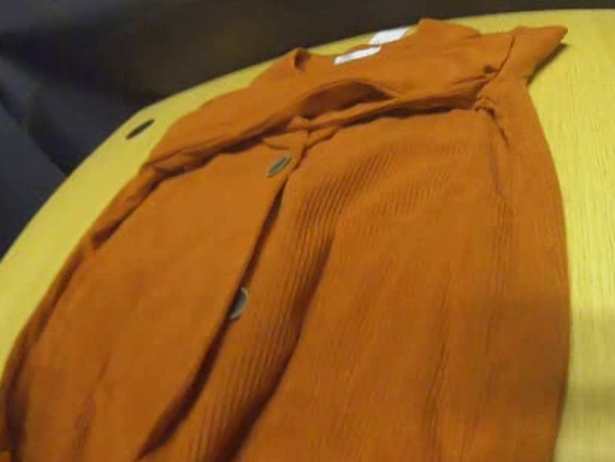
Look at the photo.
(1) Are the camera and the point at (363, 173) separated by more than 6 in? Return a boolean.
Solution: True
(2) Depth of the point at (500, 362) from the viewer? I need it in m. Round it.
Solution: 0.16 m
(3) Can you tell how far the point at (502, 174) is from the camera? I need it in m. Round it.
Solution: 0.25 m
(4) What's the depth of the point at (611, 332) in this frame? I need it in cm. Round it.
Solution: 15 cm
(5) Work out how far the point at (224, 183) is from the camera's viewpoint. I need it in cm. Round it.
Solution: 37 cm
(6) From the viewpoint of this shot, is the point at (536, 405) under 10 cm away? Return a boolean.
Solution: False
